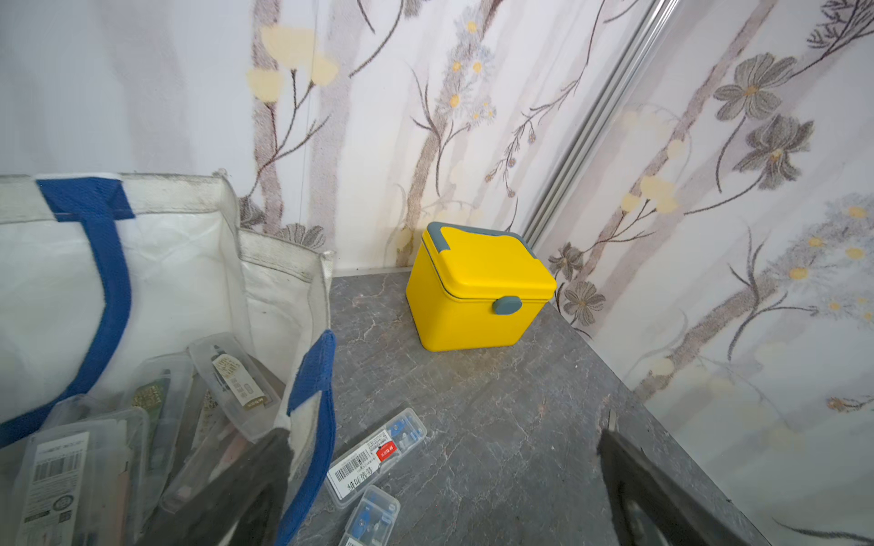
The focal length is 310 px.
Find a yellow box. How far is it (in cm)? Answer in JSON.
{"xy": [480, 287], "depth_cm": 43.0}
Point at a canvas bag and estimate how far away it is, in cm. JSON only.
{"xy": [132, 260], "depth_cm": 24.7}
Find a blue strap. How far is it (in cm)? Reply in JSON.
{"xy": [89, 201], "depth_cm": 20.8}
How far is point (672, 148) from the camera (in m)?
0.600
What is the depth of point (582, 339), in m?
0.688
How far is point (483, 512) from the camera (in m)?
0.356
